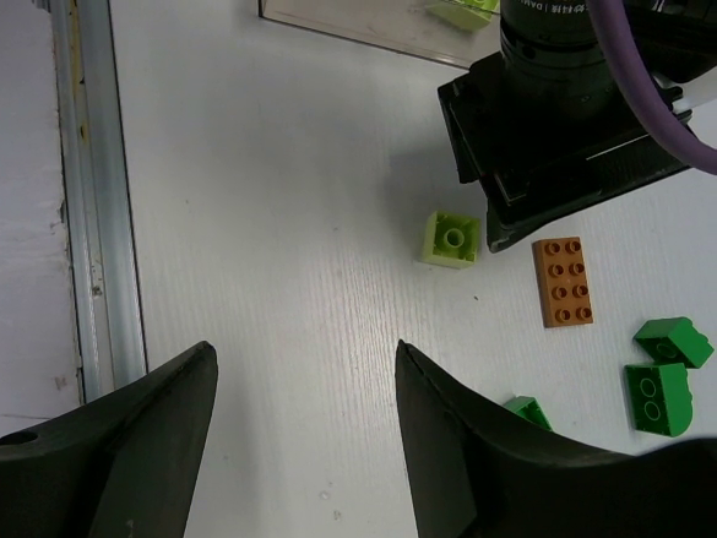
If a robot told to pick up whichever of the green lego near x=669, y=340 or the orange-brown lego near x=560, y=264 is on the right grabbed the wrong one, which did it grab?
The orange-brown lego

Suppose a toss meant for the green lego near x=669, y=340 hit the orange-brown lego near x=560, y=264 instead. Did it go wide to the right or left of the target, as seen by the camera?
Left

